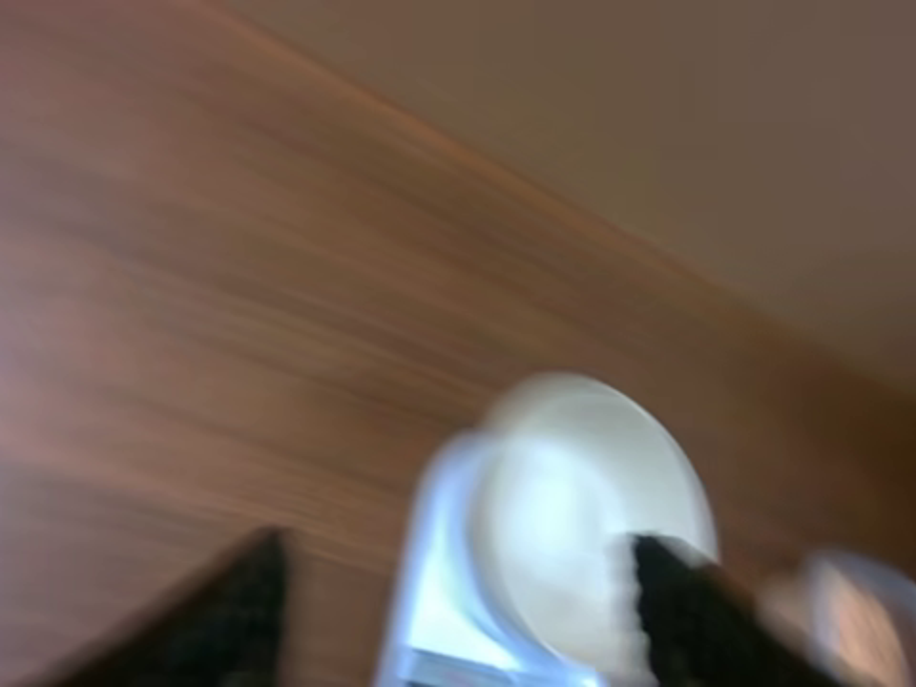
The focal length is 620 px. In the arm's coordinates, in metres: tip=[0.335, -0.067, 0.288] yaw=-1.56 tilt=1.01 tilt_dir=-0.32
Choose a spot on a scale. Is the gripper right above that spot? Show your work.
Scale: at (458, 645)
Where the gripper would land: (214, 630)
Offset right in the image ~ 0.140 m
Offset up in the image ~ -0.005 m
Image right, in the arm's axes = (cos(yaw), sin(yaw)) = (cos(-1.56), sin(-1.56)) = (0.011, -1.000)
Image up, in the arm's axes = (-sin(yaw), cos(yaw)) = (1.000, 0.011)
Move = offset right * image right + offset up * image up = 0.140 * (0.011, -1.000) + (-0.005) * (1.000, 0.011) = (-0.003, -0.140) m
Target = tip + move = (0.335, -0.067) + (-0.003, -0.140) = (0.332, -0.207) m
Length of the move = sqrt((-0.003)**2 + (-0.140)**2) = 0.140 m
Lined up (within 0.02 m)? 0.140 >= 0.02, so no
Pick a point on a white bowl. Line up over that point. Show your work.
White bowl: at (590, 483)
Where the gripper would land: (214, 630)
Offset right in the image ~ 0.228 m
Offset up in the image ~ 0.101 m
Image right, in the arm's axes = (cos(yaw), sin(yaw)) = (cos(-1.56), sin(-1.56)) = (0.011, -1.000)
Image up, in the arm's axes = (-sin(yaw), cos(yaw)) = (1.000, 0.011)
Move = offset right * image right + offset up * image up = 0.228 * (0.011, -1.000) + 0.101 * (1.000, 0.011) = (0.104, -0.227) m
Target = tip + move = (0.335, -0.067) + (0.104, -0.227) = (0.439, -0.294) m
Length of the move = sqrt(0.104**2 + (-0.227)**2) = 0.250 m
Lined up before the move (within 0.02 m)? 0.250 >= 0.02, so no
